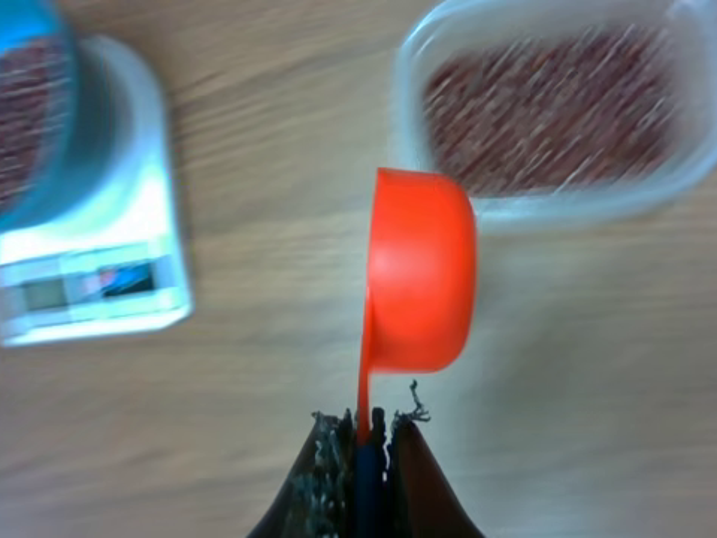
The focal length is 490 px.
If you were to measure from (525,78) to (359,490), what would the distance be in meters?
0.27

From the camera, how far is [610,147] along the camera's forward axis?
0.871 feet

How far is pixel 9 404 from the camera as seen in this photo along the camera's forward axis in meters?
0.42

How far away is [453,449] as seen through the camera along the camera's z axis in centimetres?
31.7

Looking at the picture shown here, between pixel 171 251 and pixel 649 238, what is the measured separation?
0.32m

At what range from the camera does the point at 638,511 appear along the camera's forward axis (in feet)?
0.94

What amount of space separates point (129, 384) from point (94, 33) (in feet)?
0.91

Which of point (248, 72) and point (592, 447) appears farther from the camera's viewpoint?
point (248, 72)

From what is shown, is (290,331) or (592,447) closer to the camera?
(592,447)

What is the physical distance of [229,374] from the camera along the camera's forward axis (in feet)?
1.18

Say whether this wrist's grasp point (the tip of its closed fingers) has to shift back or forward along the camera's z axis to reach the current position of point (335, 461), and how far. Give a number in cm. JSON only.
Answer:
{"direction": "back", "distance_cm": 2.3}

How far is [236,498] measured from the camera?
36.0 centimetres

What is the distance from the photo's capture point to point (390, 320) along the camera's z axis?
0.360ft

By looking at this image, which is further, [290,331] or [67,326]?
[67,326]

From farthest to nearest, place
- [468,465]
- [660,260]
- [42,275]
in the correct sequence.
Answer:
1. [42,275]
2. [468,465]
3. [660,260]

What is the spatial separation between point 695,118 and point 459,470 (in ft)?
0.83

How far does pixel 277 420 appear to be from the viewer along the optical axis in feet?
1.15

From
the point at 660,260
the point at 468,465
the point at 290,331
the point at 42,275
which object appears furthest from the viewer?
the point at 42,275

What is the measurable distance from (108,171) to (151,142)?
0.117 ft

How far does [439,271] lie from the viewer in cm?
10.9

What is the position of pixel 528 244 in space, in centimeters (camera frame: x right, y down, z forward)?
(10.8, -1.6, 30.3)

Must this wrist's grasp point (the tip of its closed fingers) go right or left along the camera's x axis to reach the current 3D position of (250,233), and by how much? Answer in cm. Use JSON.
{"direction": "left", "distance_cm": 8.3}

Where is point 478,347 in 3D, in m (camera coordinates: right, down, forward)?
(0.078, 0.051, 0.312)

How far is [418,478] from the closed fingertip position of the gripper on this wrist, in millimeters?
28

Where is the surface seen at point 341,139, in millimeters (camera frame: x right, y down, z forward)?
(-11, -89, 337)

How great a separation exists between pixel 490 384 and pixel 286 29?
0.28 m

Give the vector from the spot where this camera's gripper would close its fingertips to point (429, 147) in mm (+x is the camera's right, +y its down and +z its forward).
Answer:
(36, -105, 183)
